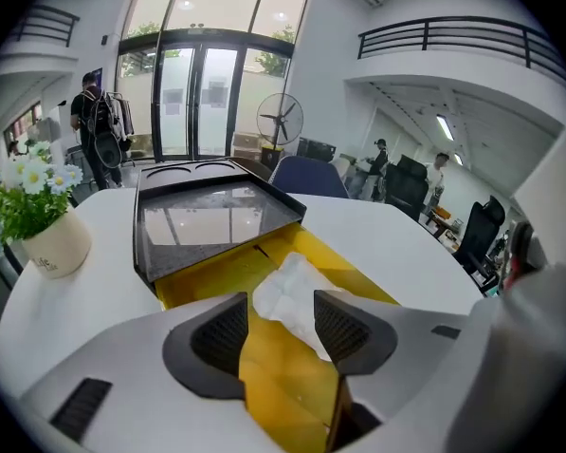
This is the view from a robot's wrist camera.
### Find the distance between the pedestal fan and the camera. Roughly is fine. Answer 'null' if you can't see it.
Roughly 179 cm

